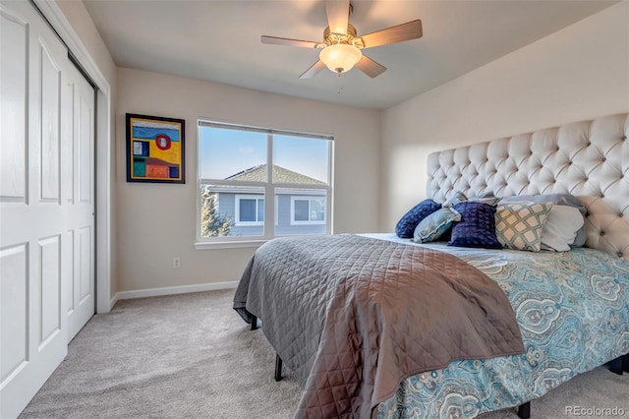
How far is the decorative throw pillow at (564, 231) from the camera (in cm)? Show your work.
Edge pixels: (561, 205), (561, 251)
Physical span: about 29.9 cm
Span in pixels = 251 - 205 = 46 px
Focal length: about 290 px
Distance from the camera = focal length * physical span / span in pixels = 290 * 29.9 / 46 = 188.5 cm
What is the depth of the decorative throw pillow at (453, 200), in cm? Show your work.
Edge pixels: (442, 206), (466, 195)
Physical span: about 24.5 cm
Span in pixels = sqrt((466 - 442)^2 + (206 - 195)^2) = 26 px
Distance from the camera = focal length * physical span / span in pixels = 290 * 24.5 / 26 = 273.3 cm
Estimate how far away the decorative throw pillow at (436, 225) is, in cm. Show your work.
Edge pixels: (415, 242), (454, 209)
Physical span: about 38.8 cm
Span in pixels = sqrt((454 - 415)^2 + (242 - 209)^2) = 51 px
Distance from the camera = focal length * physical span / span in pixels = 290 * 38.8 / 51 = 220.6 cm
